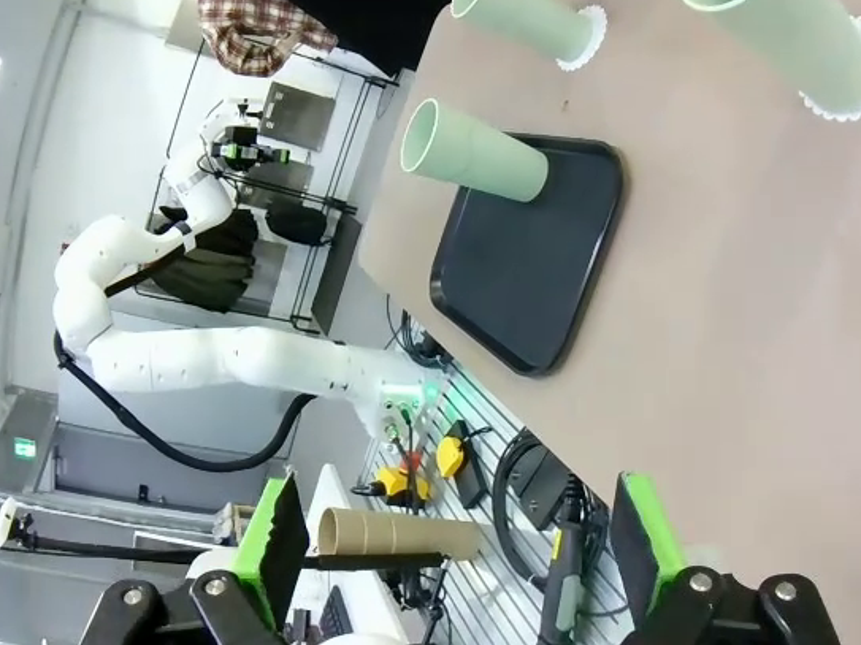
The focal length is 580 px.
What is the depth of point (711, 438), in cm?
40.5
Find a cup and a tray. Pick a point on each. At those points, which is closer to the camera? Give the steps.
Cup: pixel (449, 145), depth ≈ 58.0 cm
Tray: pixel (516, 267), depth ≈ 68.0 cm
Depths: 58.0 < 68.0
Answer: cup
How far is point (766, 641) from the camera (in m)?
0.08
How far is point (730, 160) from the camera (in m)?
0.42
